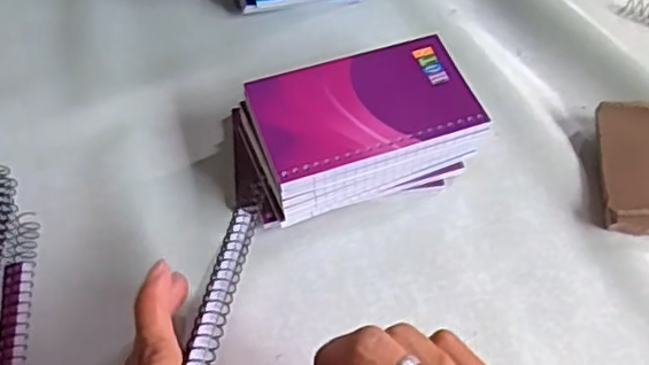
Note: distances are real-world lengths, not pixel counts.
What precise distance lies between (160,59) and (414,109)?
0.20 m

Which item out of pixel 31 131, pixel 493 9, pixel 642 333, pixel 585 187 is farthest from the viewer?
pixel 493 9

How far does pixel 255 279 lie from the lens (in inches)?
15.94

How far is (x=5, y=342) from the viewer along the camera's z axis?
0.38 meters

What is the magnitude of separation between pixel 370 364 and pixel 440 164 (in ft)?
0.70

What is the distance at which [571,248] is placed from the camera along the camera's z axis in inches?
16.04

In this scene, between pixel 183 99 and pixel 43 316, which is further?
pixel 183 99

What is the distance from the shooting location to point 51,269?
0.41 meters

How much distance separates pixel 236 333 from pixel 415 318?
10.0 cm

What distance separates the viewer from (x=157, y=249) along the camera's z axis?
42.2cm

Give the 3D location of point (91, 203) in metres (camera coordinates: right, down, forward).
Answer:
(-0.145, 0.013, 0.440)

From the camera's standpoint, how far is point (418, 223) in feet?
1.39

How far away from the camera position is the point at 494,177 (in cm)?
43.9

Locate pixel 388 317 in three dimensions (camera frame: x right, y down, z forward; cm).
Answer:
(3.6, 7.6, 38.8)

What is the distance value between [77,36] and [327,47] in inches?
7.35

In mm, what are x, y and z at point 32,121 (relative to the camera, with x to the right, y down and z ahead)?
(-197, -42, 481)

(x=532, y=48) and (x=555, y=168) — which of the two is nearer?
(x=555, y=168)

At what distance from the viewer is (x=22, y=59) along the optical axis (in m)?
0.52

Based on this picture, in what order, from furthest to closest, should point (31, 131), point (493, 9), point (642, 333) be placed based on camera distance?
point (493, 9)
point (31, 131)
point (642, 333)

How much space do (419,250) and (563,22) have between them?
217 millimetres

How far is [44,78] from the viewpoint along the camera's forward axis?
19.90 inches

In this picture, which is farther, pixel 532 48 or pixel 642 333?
pixel 532 48

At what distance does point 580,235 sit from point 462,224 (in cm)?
7.1
